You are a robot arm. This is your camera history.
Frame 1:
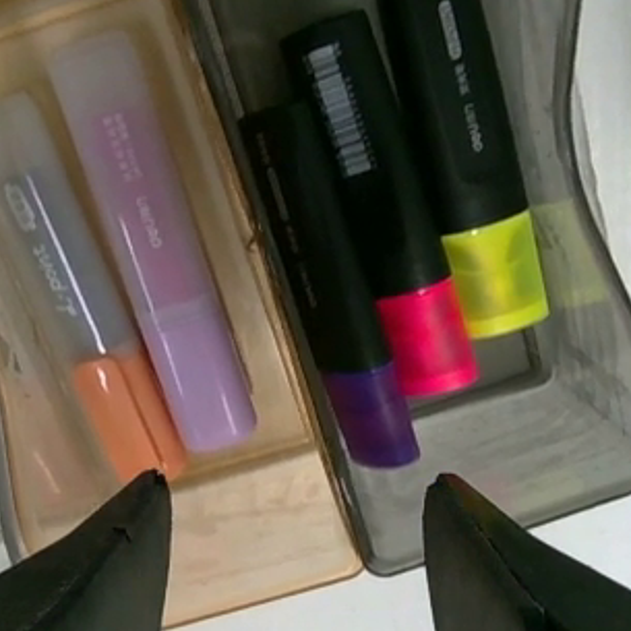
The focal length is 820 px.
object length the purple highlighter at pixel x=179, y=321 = 12 cm
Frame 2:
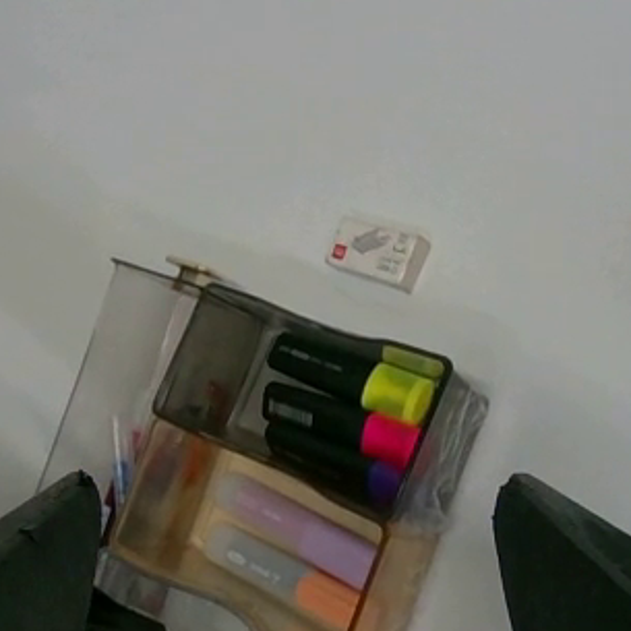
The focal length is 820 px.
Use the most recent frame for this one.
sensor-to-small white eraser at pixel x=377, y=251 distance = 46 cm
